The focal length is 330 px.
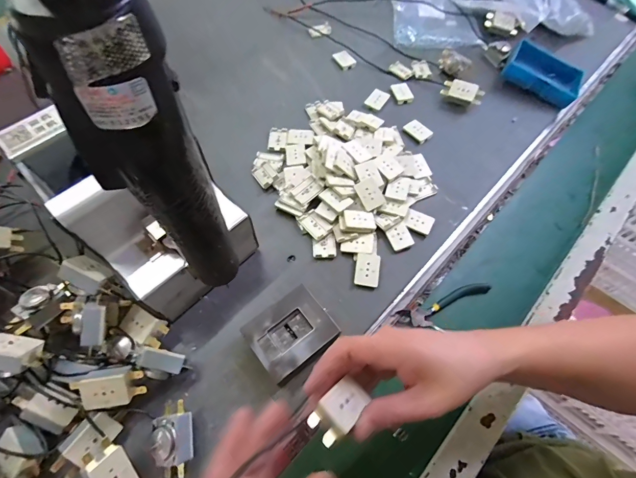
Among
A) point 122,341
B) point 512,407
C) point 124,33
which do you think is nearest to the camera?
point 124,33

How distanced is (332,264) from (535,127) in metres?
0.371

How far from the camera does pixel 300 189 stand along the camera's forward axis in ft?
1.375

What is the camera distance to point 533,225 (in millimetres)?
467

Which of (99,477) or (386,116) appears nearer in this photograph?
(99,477)

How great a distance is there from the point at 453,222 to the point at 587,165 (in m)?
0.267

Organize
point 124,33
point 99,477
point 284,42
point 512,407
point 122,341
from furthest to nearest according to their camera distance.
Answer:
point 284,42, point 512,407, point 122,341, point 99,477, point 124,33

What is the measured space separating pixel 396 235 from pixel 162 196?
0.296 meters

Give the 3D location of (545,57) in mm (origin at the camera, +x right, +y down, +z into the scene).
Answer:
(354, -282, 517)

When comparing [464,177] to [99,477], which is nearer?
[99,477]

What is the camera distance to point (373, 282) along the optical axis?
37.4 cm

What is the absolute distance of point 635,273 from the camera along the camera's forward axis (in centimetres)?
78.0

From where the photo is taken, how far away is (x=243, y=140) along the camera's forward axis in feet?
1.547

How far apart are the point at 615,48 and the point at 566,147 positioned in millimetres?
273

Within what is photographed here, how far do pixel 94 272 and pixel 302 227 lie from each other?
219mm

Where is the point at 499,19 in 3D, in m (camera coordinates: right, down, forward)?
(0.318, -0.384, 0.582)

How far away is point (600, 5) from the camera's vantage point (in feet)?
2.045

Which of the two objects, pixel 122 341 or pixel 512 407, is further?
pixel 512 407

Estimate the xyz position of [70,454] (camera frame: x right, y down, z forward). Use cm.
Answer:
(-20.4, 17.7, 26.9)

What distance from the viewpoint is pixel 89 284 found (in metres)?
0.295

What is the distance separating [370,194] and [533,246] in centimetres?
24.1

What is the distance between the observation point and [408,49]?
1.854 ft

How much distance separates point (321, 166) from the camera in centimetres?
42.5
